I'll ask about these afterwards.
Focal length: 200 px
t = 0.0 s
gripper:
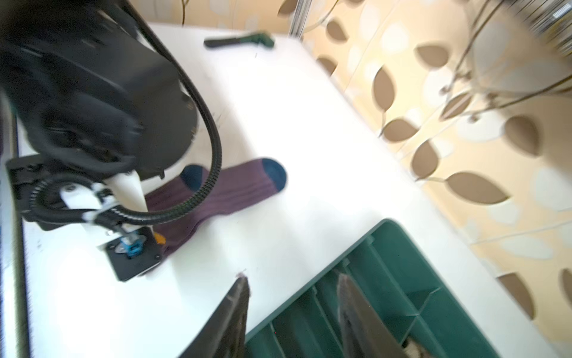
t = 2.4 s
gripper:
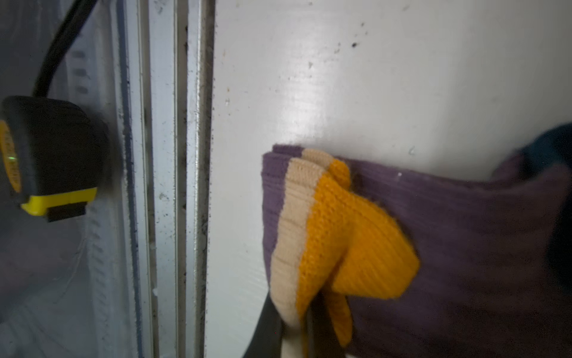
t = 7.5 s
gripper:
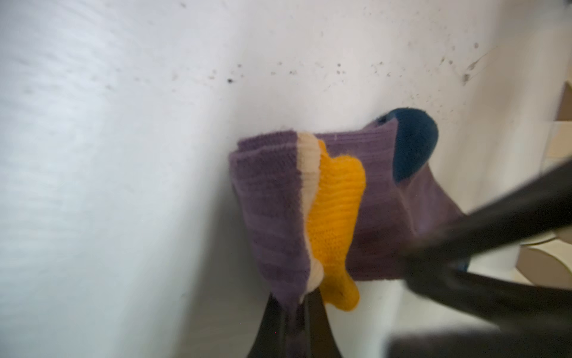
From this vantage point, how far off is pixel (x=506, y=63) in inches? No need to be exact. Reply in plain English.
Pixel (x=506, y=63) sits 9 inches from the camera.
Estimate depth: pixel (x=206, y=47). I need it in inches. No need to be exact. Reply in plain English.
The depth at pixel (x=206, y=47) is 3 inches.
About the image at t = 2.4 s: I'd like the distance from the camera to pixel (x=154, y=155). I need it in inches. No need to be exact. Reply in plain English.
The photo places pixel (x=154, y=155) at a depth of 5 inches.
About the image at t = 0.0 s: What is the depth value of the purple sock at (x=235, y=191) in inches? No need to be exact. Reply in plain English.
Looking through the camera, the purple sock at (x=235, y=191) is about 14 inches away.
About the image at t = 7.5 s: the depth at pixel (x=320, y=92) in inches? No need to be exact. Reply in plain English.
The estimated depth of pixel (x=320, y=92) from the camera is 4 inches.
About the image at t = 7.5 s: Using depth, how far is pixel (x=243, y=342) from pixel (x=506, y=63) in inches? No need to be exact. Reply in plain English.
Pixel (x=243, y=342) and pixel (x=506, y=63) are 14 inches apart.
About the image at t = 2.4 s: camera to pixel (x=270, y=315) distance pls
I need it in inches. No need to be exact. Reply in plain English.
From the lens, pixel (x=270, y=315) is about 3 inches away.
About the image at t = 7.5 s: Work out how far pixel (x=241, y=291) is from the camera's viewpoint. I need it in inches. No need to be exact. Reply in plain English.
The camera is separated from pixel (x=241, y=291) by 4 inches.
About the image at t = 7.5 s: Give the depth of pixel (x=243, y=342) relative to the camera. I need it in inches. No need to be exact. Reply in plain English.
The z-distance from the camera to pixel (x=243, y=342) is 4 inches.
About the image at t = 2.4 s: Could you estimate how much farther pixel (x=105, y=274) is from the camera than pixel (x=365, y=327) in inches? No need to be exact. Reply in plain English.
The camera's distance to pixel (x=105, y=274) is greater than its distance to pixel (x=365, y=327) by 3 inches.
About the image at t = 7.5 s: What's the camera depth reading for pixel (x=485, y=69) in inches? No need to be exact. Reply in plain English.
Pixel (x=485, y=69) appears at a camera distance of 8 inches.
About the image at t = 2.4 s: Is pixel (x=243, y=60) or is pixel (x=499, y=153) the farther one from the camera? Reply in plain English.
Of pixel (x=243, y=60) and pixel (x=499, y=153), the camera is farther from pixel (x=243, y=60).
